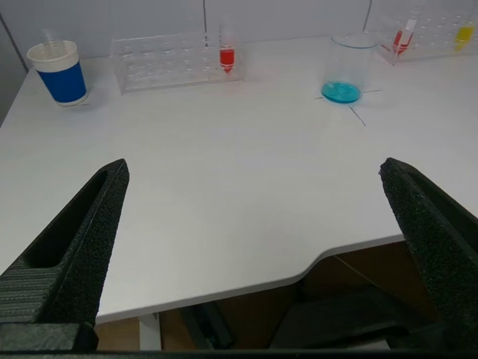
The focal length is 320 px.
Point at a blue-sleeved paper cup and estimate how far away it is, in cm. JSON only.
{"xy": [59, 70], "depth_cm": 53.3}
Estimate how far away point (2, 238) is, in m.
0.390
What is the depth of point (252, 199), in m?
0.426
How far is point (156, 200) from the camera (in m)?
0.429
